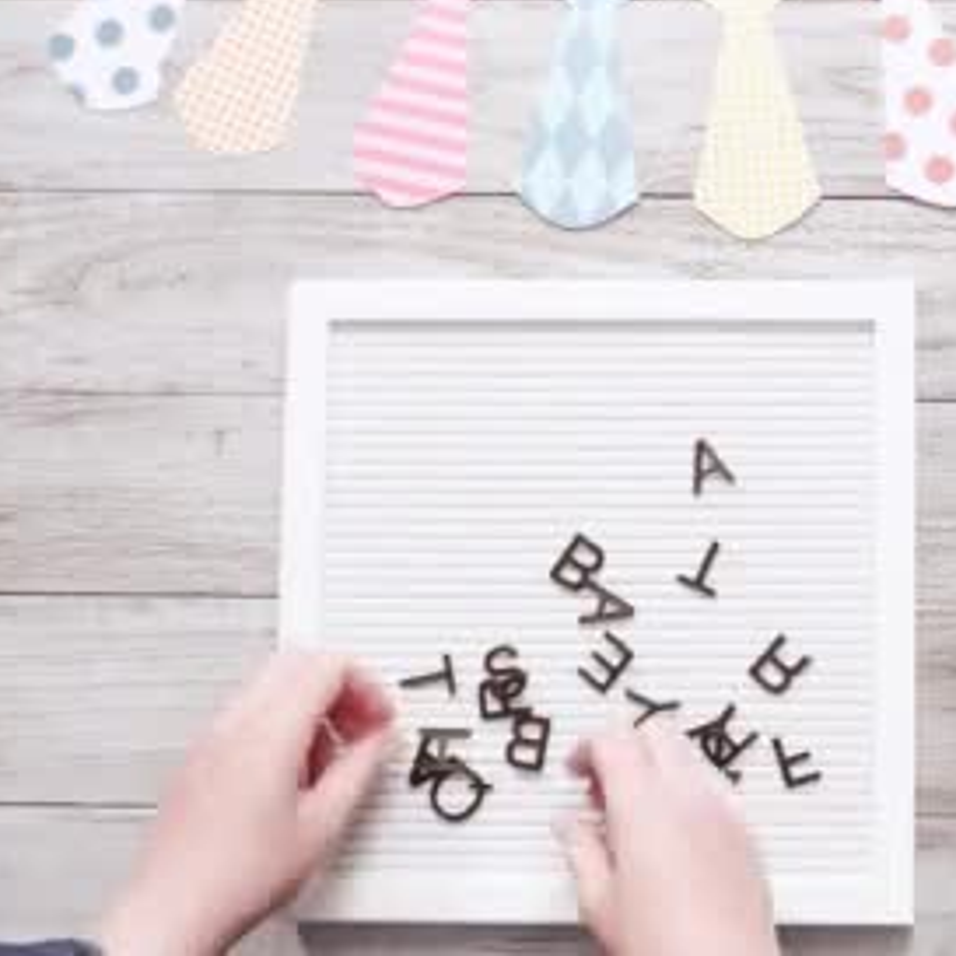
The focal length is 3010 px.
(1) What's the distance to the white board frame located at (621, 309) from the camera position?
(a) 2.61 m
(b) 1.20 m
Solution: (b)
